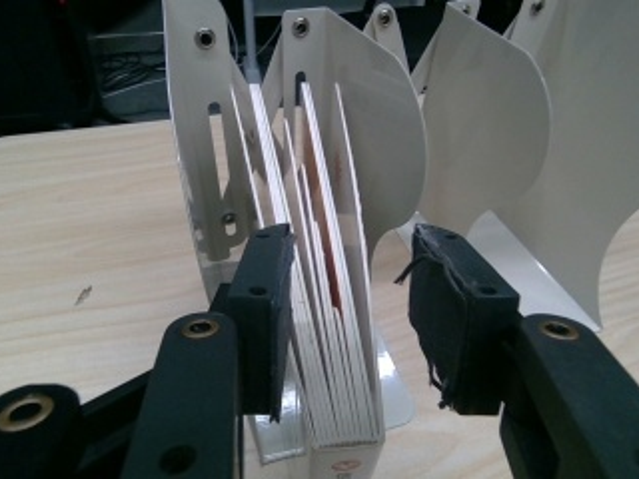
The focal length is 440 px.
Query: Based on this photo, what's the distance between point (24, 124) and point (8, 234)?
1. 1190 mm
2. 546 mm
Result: 1
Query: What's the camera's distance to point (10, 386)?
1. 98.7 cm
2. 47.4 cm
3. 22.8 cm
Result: 3
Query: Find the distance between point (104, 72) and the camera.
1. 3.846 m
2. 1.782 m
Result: 2
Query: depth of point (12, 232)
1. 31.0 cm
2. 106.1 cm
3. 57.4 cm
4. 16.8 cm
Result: 1
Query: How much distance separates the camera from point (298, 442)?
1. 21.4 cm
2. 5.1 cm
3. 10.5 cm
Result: 1
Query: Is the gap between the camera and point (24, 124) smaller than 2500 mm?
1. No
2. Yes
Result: 2
